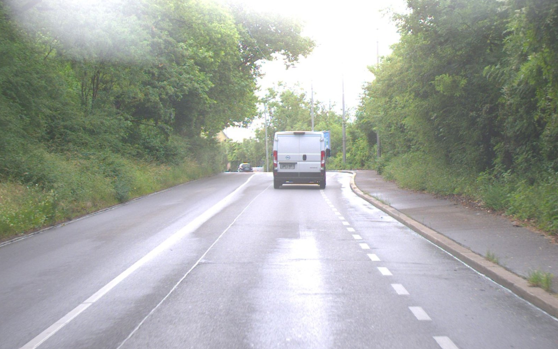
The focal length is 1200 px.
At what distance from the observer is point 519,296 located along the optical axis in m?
12.5

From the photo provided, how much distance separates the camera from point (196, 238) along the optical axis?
2027 centimetres

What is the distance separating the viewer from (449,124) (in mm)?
37014

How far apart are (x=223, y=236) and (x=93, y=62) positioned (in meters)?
20.7

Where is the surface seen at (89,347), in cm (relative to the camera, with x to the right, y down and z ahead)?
(-145, 131, 925)

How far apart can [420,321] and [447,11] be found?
17.7m

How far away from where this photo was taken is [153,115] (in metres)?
54.1

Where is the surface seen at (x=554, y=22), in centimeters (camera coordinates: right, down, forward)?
(414, -227, 1802)

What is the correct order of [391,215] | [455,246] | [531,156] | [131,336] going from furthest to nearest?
[391,215] → [531,156] → [455,246] → [131,336]

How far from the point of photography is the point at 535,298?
12.0 m

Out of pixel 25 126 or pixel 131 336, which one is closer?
pixel 131 336

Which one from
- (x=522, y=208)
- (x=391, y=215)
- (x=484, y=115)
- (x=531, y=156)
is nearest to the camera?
(x=522, y=208)

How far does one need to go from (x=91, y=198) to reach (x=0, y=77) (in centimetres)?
578

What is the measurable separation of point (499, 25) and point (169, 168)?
29783 mm

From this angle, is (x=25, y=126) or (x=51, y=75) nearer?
(x=25, y=126)

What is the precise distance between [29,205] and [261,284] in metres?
13.0

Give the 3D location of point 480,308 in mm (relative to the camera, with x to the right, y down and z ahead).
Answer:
(1932, 1274, 11523)

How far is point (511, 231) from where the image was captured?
65.0ft

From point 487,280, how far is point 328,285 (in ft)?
6.61

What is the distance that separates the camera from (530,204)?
75.1ft

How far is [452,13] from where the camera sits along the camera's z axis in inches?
1018

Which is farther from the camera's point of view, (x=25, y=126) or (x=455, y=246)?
(x=25, y=126)

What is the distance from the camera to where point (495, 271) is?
47.8 feet
